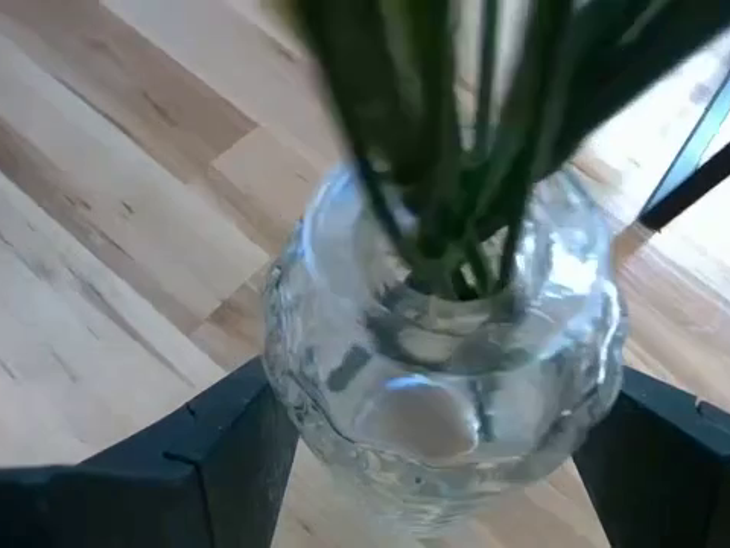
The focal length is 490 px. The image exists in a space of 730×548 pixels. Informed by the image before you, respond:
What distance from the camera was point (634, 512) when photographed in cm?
7.5

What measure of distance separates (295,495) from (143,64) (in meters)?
0.18

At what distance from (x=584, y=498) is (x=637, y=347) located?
0.196 feet

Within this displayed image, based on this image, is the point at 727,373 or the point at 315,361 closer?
the point at 315,361

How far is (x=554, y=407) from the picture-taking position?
0.223 feet

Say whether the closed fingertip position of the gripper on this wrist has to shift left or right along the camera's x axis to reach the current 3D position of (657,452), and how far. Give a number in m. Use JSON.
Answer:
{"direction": "right", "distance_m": 0.027}

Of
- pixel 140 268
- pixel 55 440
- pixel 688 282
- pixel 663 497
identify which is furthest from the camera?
pixel 688 282

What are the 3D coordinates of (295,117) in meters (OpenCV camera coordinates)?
(-0.028, -0.064, 0.203)

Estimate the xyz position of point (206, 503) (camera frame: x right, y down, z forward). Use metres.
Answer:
(-0.020, 0.028, 0.062)

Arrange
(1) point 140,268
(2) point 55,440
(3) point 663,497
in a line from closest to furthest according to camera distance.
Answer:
(3) point 663,497 < (2) point 55,440 < (1) point 140,268

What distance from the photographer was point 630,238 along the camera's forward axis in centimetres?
20.0

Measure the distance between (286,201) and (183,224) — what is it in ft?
0.12

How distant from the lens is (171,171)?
0.19 m

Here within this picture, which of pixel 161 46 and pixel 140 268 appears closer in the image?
pixel 140 268

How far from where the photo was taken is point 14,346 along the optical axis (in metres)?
0.16

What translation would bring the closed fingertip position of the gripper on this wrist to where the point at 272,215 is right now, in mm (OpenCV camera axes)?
(-49, -40, 77)

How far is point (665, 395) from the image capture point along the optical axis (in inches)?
2.99

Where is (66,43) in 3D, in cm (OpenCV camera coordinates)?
(-12.1, -9.4, 20.4)

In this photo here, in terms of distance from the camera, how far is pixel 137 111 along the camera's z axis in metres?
0.20

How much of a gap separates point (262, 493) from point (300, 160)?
0.14 m

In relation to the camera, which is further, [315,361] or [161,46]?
[161,46]

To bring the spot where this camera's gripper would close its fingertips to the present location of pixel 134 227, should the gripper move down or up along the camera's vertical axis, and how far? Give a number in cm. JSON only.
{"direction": "up", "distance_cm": 3.5}

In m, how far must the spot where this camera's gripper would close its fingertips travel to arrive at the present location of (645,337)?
0.12

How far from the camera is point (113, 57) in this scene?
204mm

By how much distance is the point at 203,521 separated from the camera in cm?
6.1

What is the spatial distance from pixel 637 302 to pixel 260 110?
169 millimetres

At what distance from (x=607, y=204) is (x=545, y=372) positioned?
164 millimetres
